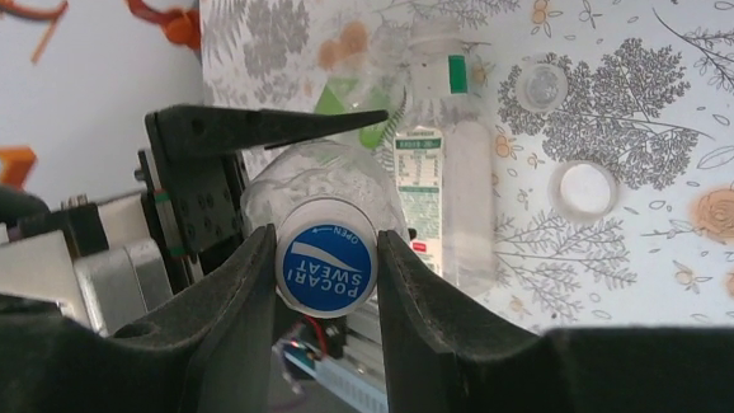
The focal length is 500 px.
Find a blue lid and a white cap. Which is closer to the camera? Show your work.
Blue lid: at (329, 271), depth: about 10.6 cm
White cap: at (580, 184), depth: about 32.8 cm
Depths: 10.6 < 32.8
Answer: blue lid
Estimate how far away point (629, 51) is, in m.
0.30
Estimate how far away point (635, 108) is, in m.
0.30
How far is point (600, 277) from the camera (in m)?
0.32
